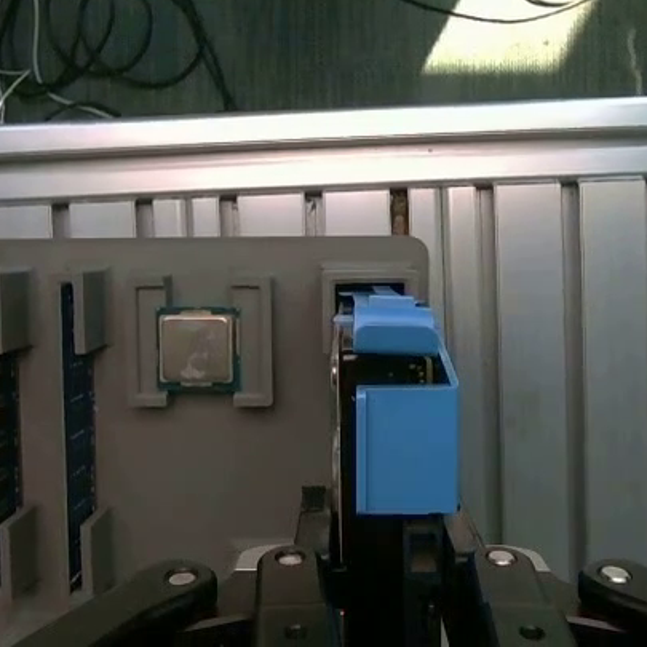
Input: Tell me how wide the processor chip is. Answer in a sentence.
Output: The true width of the processor chip is 3.5 centimeters.
